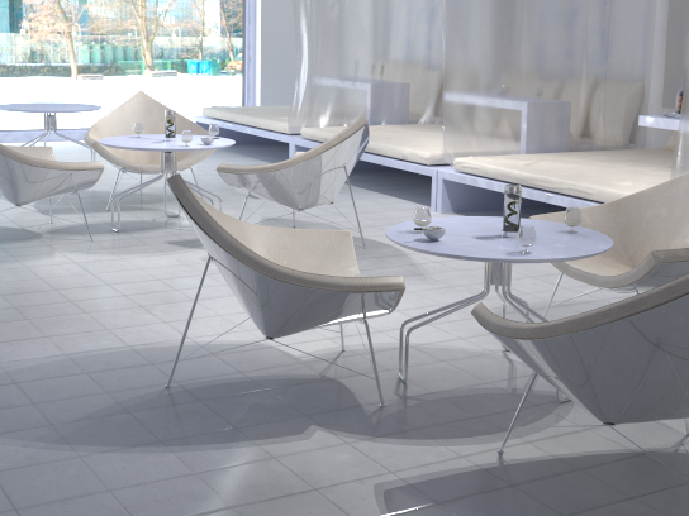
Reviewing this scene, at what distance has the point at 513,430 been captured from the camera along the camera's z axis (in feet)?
11.9

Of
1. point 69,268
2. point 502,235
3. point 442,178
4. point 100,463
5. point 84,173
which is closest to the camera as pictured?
point 100,463

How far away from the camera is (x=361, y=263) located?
6.07 m

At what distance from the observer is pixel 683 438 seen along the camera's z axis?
141 inches

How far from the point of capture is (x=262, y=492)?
315 centimetres

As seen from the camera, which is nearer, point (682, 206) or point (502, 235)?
point (502, 235)

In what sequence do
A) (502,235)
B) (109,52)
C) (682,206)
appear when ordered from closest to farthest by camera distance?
(502,235), (682,206), (109,52)

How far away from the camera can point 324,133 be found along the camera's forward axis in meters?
9.07

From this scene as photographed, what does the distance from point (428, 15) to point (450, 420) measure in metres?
6.86

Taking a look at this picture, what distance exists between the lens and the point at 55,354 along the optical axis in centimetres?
438

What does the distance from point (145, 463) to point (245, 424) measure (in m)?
0.42

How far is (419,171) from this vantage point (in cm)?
787

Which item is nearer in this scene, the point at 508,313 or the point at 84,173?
the point at 508,313

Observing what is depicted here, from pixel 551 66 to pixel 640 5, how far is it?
3.19ft

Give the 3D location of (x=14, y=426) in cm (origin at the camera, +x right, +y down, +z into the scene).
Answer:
(-103, 53, 362)

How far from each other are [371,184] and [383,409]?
17.5ft

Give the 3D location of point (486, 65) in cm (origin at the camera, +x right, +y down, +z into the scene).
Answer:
(99, -134, 771)

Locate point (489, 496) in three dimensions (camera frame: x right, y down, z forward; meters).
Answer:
(0.40, 0.66, 3.14)

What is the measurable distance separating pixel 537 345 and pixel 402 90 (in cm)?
723

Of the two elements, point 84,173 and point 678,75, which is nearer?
point 84,173

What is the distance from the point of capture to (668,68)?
847 centimetres

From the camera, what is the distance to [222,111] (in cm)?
1088

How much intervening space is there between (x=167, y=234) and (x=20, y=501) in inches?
149
